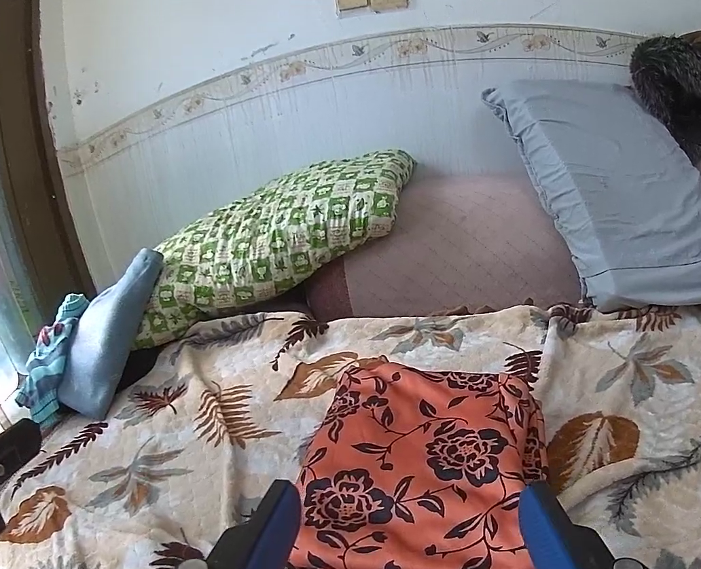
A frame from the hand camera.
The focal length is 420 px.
estimated 3D distance, the light blue cloth at (109, 338) to the striped turquoise garment at (51, 358): 14.8 centimeters
closest between the leaf-patterned blanket at (656, 481) and the light blue cloth at (109, 338): the leaf-patterned blanket
the striped turquoise garment at (51, 358) camera distance: 65.6 centimeters
nearest to cam (the grey pillow at (629, 202)|the folded orange floral garment at (432, 474)): the folded orange floral garment
camera-to-green checked pillow at (276, 229) distance: 75.6 centimeters
depth gap point (128, 362) vs point (190, 521): 34.3 centimeters
nearest pick (point (502, 445), point (172, 196)): point (502, 445)
